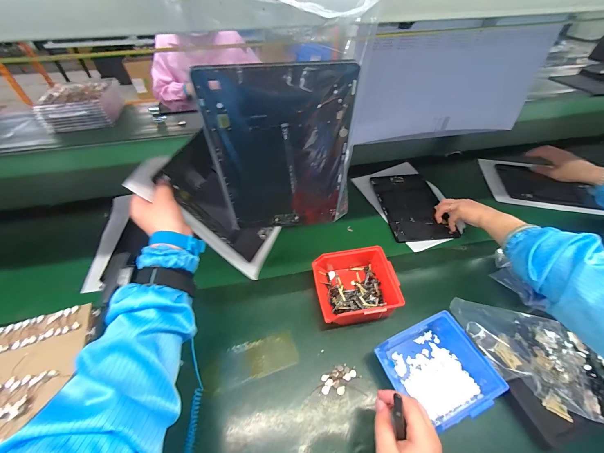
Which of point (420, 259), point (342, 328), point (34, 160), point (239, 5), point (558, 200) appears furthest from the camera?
point (34, 160)

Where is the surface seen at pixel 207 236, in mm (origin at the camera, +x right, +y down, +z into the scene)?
(-170, 18, 471)

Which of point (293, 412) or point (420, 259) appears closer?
point (293, 412)

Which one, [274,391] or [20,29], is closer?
[20,29]

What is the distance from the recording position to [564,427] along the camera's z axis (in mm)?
365

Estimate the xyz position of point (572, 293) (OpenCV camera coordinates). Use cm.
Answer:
(36.3, 9.0, 34.9)

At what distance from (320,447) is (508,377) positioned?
290 millimetres

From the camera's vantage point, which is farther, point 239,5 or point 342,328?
point 342,328

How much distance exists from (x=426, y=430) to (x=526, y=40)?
2.482 ft

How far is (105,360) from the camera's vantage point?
0.28 m

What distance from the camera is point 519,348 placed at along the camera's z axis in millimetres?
427

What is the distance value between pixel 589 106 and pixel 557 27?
3.295 ft

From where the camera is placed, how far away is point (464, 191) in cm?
71.5

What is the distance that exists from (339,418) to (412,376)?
0.437ft

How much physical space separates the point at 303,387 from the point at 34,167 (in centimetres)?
132.2

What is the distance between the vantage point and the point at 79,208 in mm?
813

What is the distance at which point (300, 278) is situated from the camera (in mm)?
523

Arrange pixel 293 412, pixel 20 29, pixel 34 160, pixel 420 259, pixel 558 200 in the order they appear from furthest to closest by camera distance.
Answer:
1. pixel 34 160
2. pixel 558 200
3. pixel 420 259
4. pixel 293 412
5. pixel 20 29

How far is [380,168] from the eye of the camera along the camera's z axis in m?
0.77

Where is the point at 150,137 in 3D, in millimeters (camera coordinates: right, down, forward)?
(-643, -378, 1103)

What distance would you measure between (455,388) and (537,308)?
0.23m

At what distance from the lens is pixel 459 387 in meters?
0.40

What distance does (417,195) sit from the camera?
0.71 m
